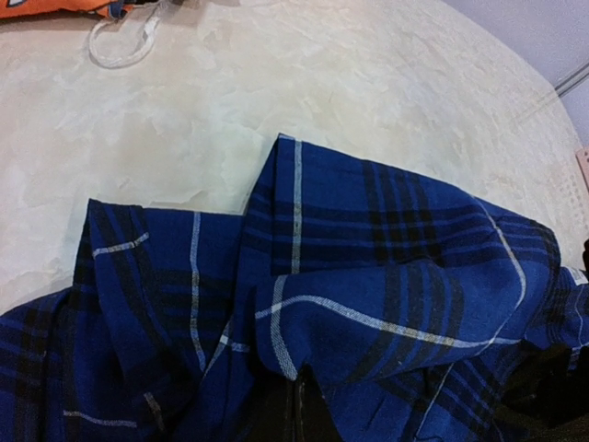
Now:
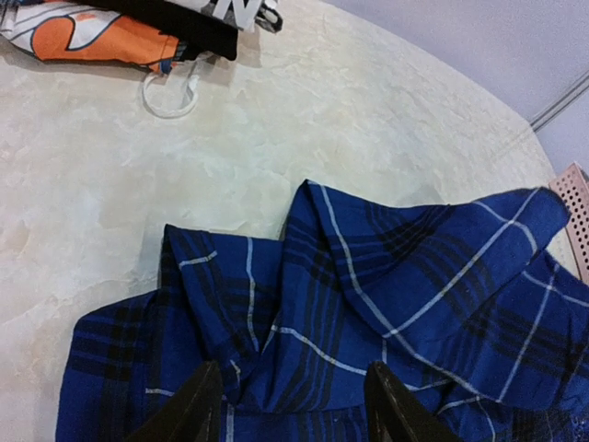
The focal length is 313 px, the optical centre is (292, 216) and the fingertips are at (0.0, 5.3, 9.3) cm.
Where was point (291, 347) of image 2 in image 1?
[244, 368]
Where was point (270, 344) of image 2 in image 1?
[216, 364]
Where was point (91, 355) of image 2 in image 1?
[0, 367]
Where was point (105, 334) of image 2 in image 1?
[14, 342]
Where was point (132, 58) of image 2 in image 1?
[79, 5]
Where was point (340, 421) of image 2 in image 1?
out of view
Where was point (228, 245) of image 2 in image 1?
[168, 224]
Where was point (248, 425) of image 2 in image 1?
out of view
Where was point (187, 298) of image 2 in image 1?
[98, 301]
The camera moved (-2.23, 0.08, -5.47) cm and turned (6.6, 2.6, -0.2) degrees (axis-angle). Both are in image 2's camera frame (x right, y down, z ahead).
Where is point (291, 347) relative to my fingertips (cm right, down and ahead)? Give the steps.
In image 1: (244, 368)
Lens distortion: large, but it has little effect on this depth
Corrected for the turn = (244, 368) rotated by (-6.6, -2.6, 0.2) degrees = (225, 417)
Parallax in y = 417 - 347 = 70 px
Pixels from centre = 417 - 216 = 201 px
Depth = (focal length * move down - pixels from centre * move ahead) / parallax = (313 * 0.08 - 201 * (-5.47)) / 70 = (25.04 - (-1099.47)) / 70 = 1124.51 / 70 = 16.1 cm
Right of the camera: about -0.1 cm
Down from the camera: about 7.1 cm
From the fingertips = (right, down, depth) - fingertips = (-0.1, 7.1, 16.1) - (0.0, 5.3, 9.3) = (-0.1, 1.8, 6.8) cm
Between the fingers? no
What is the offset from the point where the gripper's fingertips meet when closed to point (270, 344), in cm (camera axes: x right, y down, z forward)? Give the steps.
In image 1: (216, 364)
Lens distortion: large, but it has little effect on this depth
Corrected for the turn = (216, 364) rotated by (-6.6, -2.6, 0.2) degrees = (195, 413)
Parallax in x = 195 - 270 = -75 px
Pixels from centre = 195 - 292 = -97 px
Depth = (focal length * move right - pixels from centre * move ahead) / parallax = (313 * (-2.23) - (-97) * (-5.47)) / (-75) = (-697.99 - 530.59) / (-75) = -1228.58 / (-75) = 16.4 cm
Right of the camera: about -1.2 cm
Down from the camera: about 7.1 cm
From the fingertips = (right, down, depth) - fingertips = (-1.2, 7.1, 16.4) - (0.0, 5.3, 9.3) = (-1.2, 1.8, 7.1) cm
Between the fingers? no
